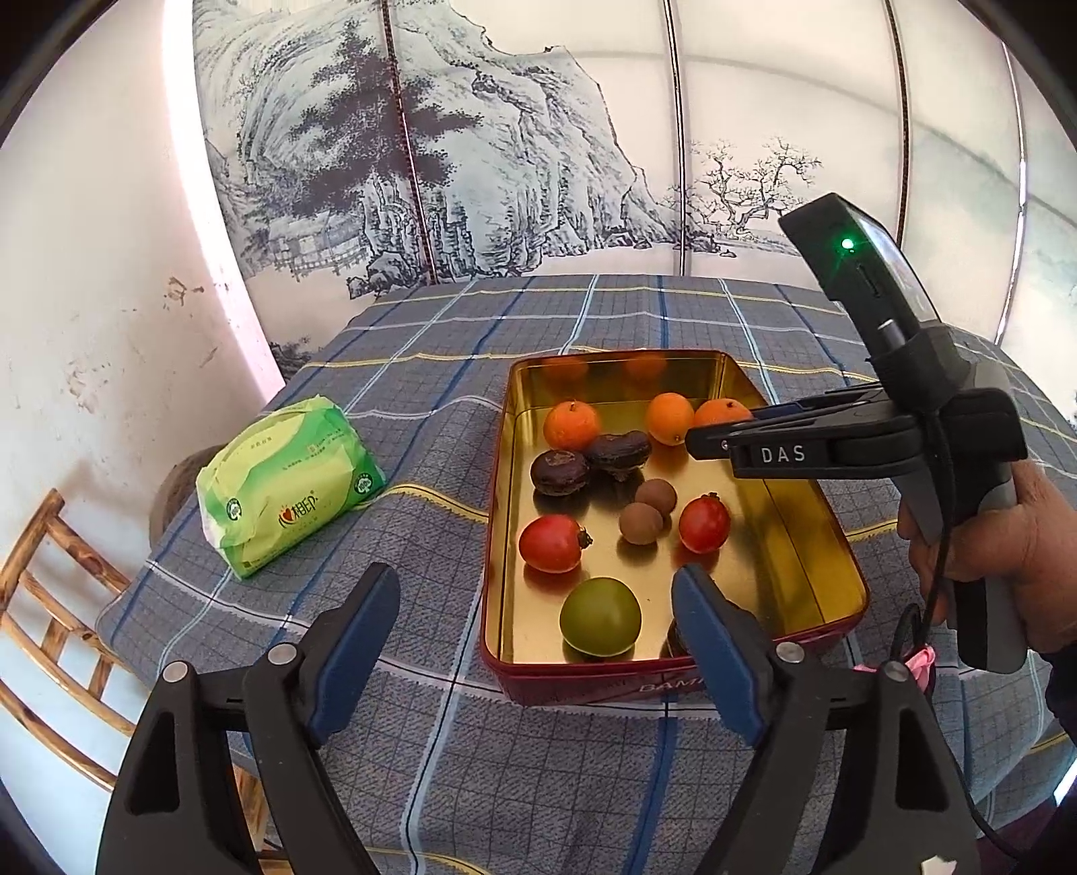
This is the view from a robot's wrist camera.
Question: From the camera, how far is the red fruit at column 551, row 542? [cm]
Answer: 20.9 centimetres, roughly.

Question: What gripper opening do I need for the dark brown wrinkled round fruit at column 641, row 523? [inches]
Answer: 1.0 inches or so.

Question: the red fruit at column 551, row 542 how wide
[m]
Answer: My estimate is 0.033 metres.

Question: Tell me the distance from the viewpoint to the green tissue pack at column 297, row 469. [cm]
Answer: That's 24.2 centimetres.

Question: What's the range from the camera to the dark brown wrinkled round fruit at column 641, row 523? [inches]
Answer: 8.8 inches or so.

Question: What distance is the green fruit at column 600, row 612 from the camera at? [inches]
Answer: The camera is 6.7 inches from the green fruit at column 600, row 612.

